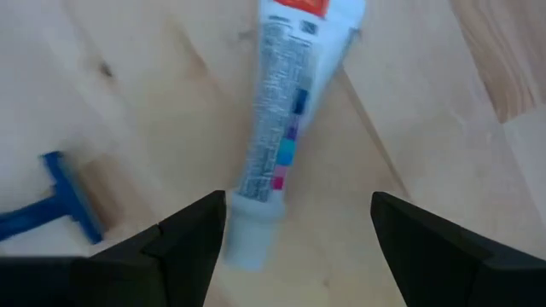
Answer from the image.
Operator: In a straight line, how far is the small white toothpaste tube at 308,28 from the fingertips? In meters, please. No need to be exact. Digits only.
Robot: 0.06
